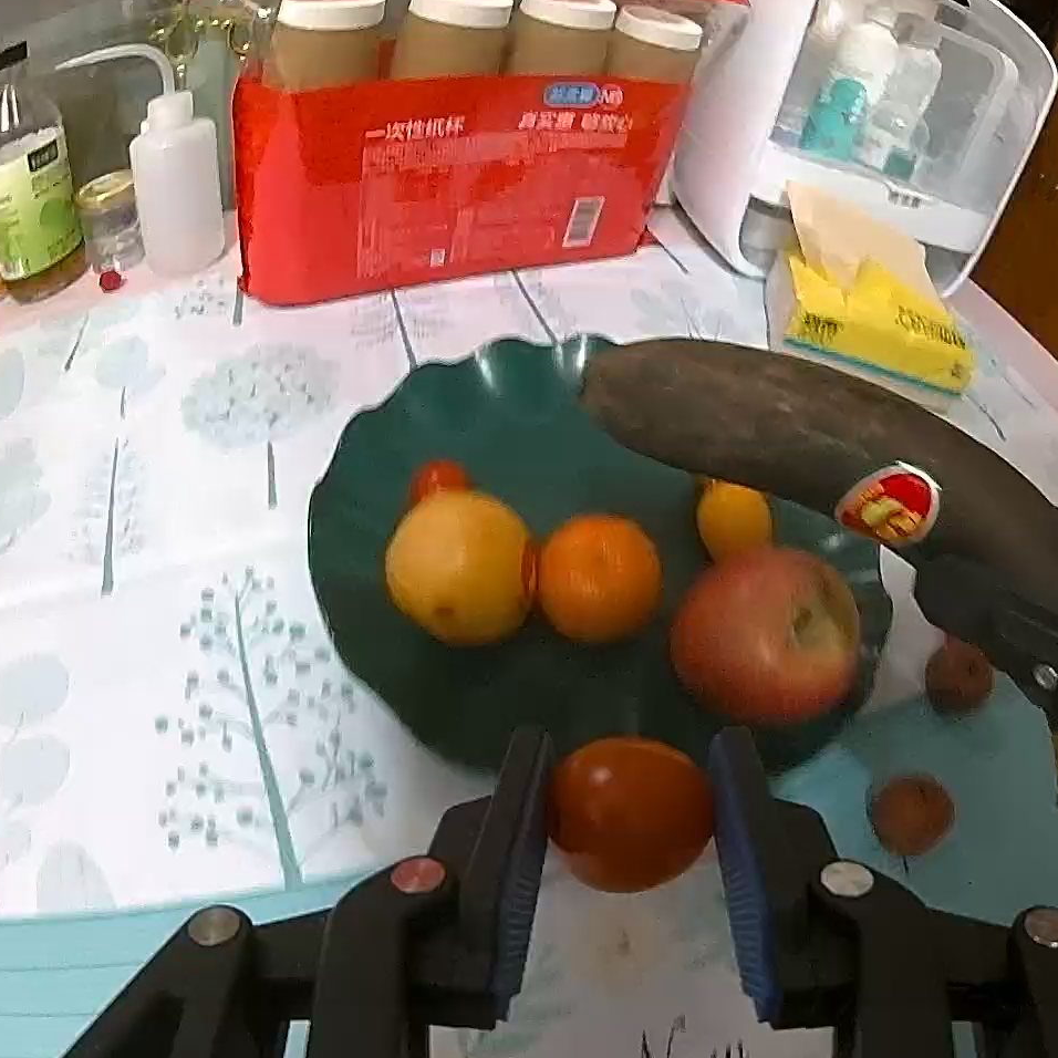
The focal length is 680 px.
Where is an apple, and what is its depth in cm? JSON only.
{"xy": [763, 640], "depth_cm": 21.0}
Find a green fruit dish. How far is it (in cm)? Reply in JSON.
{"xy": [498, 410], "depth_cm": 31.6}
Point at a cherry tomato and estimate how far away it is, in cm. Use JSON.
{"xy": [626, 799], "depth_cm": 10.5}
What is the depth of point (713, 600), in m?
0.22
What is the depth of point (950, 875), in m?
0.23
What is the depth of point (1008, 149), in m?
0.40
